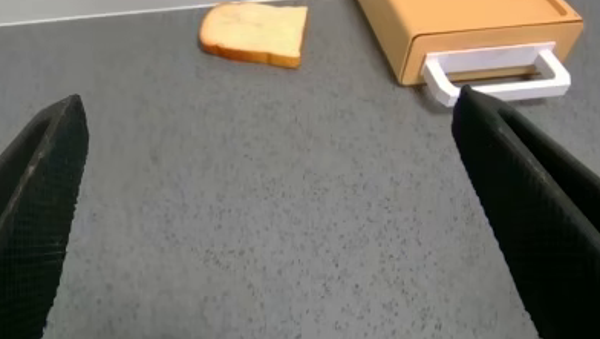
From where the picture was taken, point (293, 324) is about 41.4 cm away.
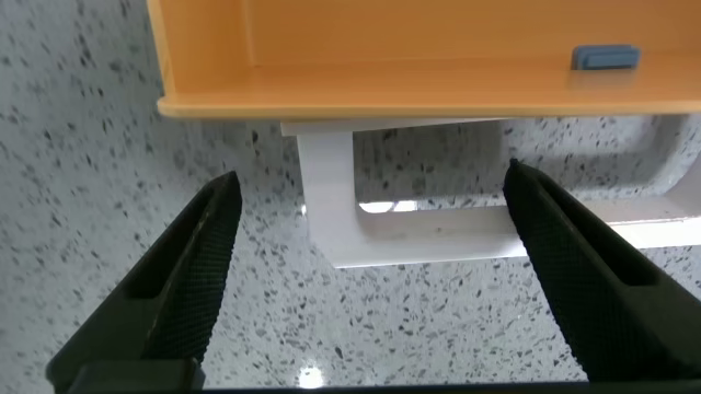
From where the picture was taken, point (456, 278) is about 15.5 cm away.
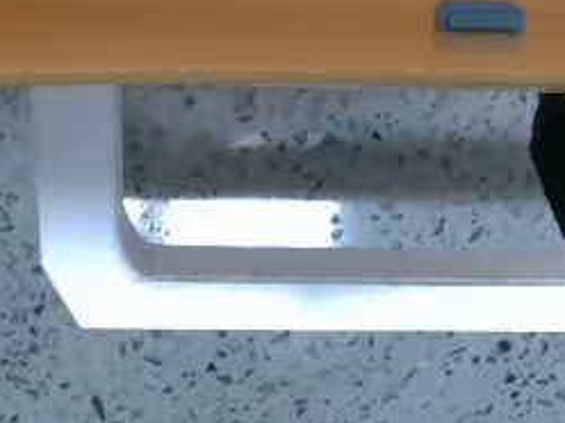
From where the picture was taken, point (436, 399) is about 21.0 cm away.
